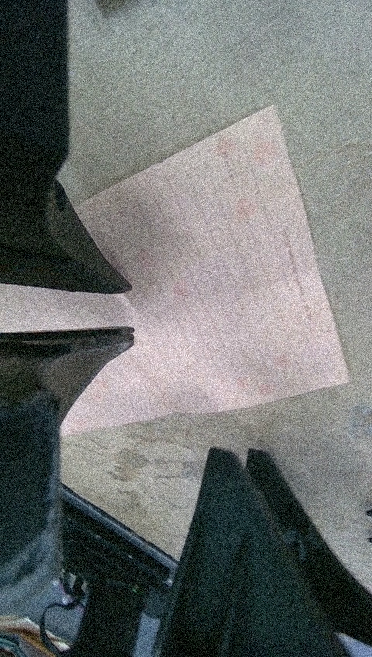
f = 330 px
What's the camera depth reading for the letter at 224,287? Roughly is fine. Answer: ~166 mm.
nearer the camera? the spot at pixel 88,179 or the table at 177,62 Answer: The table at 177,62.
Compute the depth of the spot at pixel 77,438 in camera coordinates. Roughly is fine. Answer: ~255 mm.
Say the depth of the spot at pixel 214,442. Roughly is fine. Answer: ~234 mm.
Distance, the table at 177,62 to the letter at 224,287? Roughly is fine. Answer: ~91 mm.
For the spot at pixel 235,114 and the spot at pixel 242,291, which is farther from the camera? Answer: The spot at pixel 242,291.
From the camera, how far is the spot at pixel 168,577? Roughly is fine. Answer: ~372 mm.
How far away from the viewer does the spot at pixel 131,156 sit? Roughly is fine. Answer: ~138 mm.
